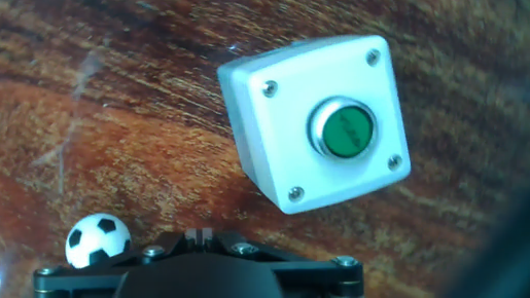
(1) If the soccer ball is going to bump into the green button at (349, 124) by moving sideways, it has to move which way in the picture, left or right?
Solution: Right.
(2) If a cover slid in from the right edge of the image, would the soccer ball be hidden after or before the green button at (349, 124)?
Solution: After.
